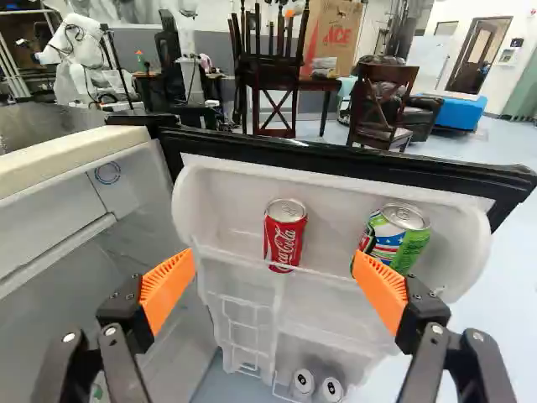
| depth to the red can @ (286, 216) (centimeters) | 25.3 |
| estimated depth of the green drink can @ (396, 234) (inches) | 8.6 |
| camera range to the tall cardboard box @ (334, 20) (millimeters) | 1882 |
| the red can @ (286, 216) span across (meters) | 0.049 |
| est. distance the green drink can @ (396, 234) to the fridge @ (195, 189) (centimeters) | 26.7 |
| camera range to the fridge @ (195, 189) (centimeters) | 29.2 |
